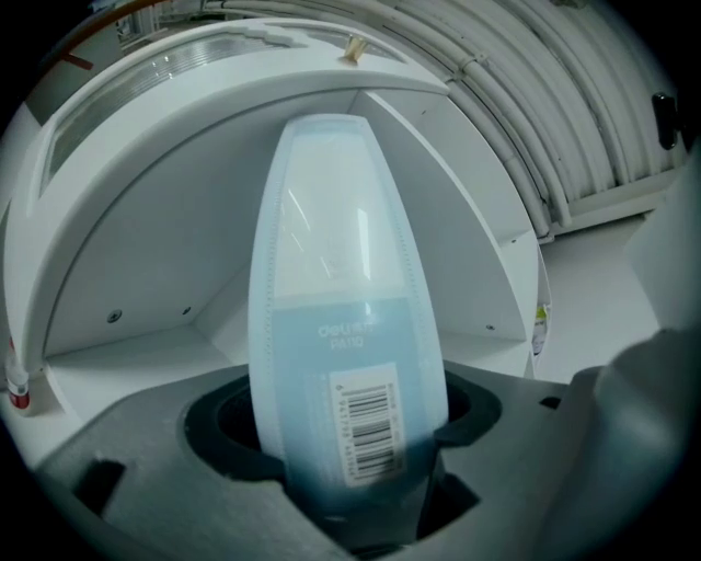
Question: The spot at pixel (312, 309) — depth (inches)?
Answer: 2.6 in

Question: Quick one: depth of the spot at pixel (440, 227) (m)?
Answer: 0.162 m

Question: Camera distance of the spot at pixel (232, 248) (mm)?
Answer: 181 mm

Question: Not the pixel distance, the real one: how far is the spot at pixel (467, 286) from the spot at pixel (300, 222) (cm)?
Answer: 21.8 cm

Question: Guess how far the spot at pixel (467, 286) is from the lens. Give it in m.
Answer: 0.194 m

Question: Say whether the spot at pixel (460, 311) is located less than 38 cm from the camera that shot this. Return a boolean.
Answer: true

